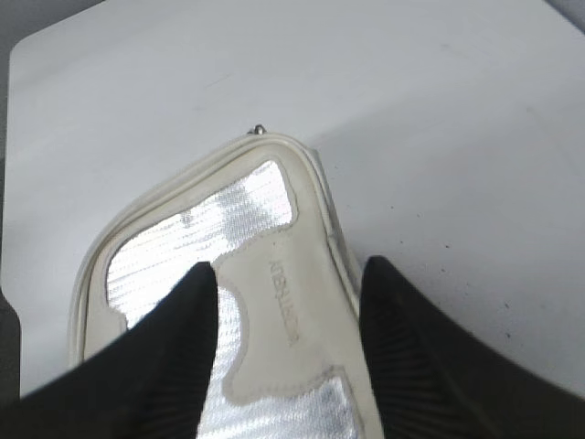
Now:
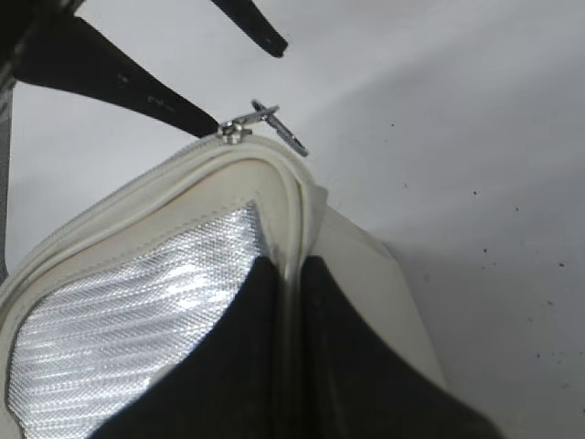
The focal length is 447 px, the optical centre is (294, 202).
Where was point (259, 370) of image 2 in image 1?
on the gripper
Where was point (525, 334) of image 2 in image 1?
[426, 275]
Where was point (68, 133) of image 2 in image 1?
[69, 174]
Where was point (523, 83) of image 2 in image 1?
[415, 129]
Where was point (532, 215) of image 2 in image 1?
[426, 205]
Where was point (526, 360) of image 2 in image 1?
[428, 291]
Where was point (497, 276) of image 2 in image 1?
[408, 243]
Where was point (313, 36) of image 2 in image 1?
[277, 101]
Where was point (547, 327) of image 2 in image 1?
[439, 270]
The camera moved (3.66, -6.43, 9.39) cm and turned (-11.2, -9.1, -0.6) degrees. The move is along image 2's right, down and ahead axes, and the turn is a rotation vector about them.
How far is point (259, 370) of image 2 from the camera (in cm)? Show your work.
In image 1: it moves with the camera, so can't triangulate
Estimated depth ≈ 7.2 cm
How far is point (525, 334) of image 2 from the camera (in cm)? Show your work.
In image 1: (426, 275)
Lens distortion: small
Without the rotation = (426, 275) rotated by (11.2, 9.1, 0.6) degrees = (505, 190)
Shift in y = 190 − 334 = -144 px
Pixels from centre = 190 − 202 = -12 px
Depth = (focal length × move down − pixels from centre × move ahead) / shift = (447 × (-6.43) − (-12) × 9.39) / (-144) = (-2874.21 − (-112.68)) / (-144) = -2761.53 / (-144) = 19.2 cm
